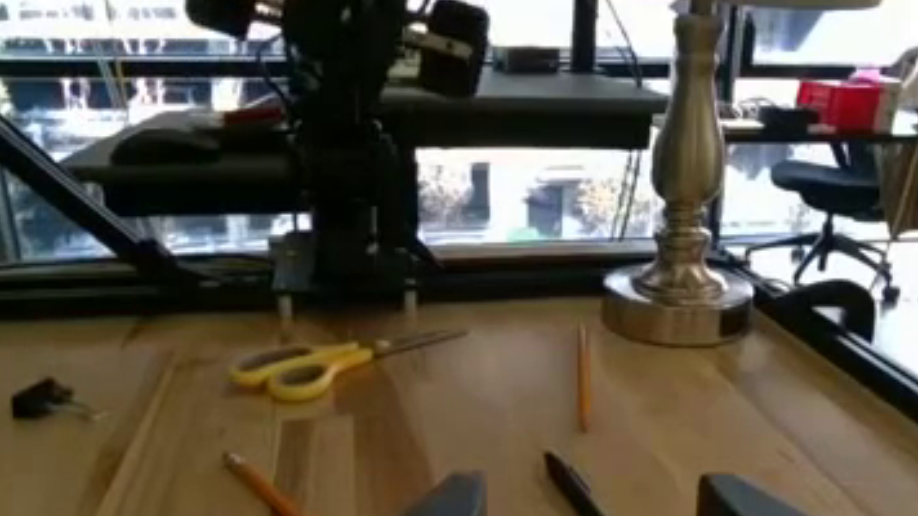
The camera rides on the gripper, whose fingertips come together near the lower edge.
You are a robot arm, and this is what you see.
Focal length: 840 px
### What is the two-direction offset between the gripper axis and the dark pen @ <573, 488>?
Right by 0.015 meters; down by 0.164 meters.

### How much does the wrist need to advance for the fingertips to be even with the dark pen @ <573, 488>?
0.298 meters.

